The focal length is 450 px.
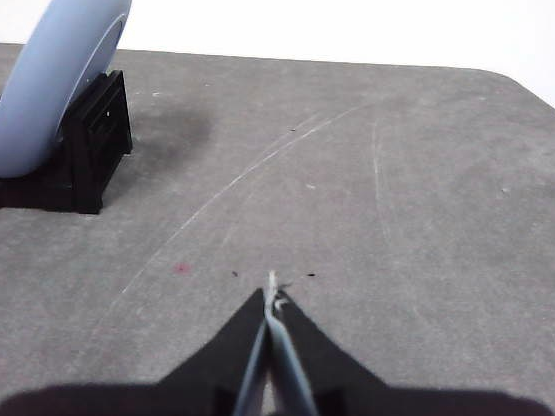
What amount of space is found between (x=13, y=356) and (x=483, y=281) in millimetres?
301

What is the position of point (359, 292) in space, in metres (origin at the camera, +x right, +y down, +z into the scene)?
(0.055, 0.057, 0.304)

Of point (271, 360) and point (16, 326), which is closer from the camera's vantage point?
point (271, 360)

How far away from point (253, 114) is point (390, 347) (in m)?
0.358

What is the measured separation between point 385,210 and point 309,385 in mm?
327

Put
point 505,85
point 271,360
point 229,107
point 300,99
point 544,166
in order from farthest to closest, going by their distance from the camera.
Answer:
point 505,85 → point 300,99 → point 229,107 → point 544,166 → point 271,360

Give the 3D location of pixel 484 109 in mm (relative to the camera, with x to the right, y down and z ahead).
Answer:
(282, -135, 624)

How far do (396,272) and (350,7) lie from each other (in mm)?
546

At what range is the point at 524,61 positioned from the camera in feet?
2.551

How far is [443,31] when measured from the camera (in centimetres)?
75.3

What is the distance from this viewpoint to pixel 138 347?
0.252 meters

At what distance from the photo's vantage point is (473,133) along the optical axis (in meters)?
0.550

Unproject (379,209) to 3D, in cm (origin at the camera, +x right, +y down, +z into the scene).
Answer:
(8.9, 0.1, 39.3)

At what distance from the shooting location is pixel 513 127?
57.5cm

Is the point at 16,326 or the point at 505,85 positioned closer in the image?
the point at 16,326

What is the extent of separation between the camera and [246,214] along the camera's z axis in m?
0.371

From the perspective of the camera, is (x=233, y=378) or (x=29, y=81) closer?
(x=233, y=378)

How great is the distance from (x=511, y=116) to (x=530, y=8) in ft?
0.826

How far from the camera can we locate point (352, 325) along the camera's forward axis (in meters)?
0.280

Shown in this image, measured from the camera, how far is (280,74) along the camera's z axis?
0.688 meters

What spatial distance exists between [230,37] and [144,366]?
61.9 cm

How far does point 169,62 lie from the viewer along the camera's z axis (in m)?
0.693

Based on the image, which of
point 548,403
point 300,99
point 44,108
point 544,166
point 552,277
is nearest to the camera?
point 548,403
